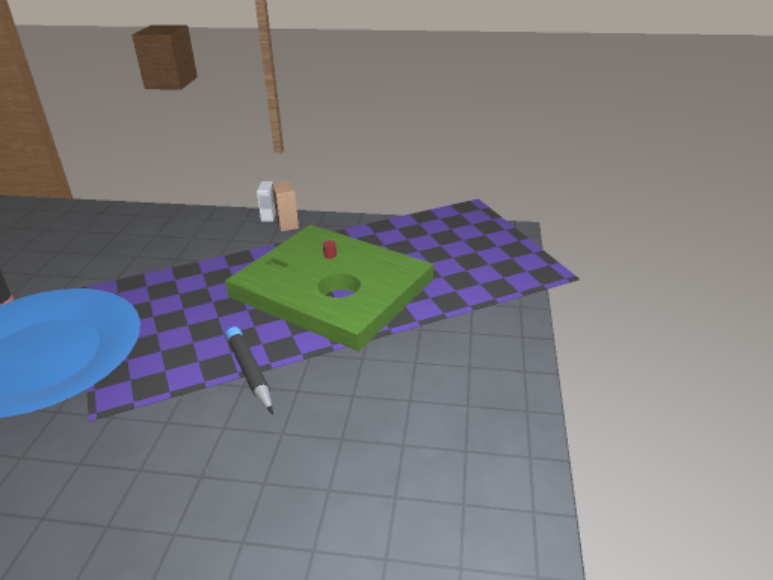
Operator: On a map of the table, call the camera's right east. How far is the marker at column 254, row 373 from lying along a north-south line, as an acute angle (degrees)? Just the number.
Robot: 26
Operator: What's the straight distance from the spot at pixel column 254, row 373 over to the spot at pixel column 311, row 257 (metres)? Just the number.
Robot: 0.220
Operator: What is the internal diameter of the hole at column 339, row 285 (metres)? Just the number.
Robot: 0.053
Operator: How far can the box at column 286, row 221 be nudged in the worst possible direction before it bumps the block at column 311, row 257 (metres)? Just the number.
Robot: 0.041
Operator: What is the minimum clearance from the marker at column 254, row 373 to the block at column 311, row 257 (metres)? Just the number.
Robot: 0.051
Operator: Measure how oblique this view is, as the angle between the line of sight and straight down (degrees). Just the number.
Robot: 55
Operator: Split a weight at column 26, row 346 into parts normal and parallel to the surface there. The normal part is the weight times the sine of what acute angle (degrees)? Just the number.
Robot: 90
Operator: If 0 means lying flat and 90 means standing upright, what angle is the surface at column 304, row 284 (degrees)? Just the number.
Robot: 0
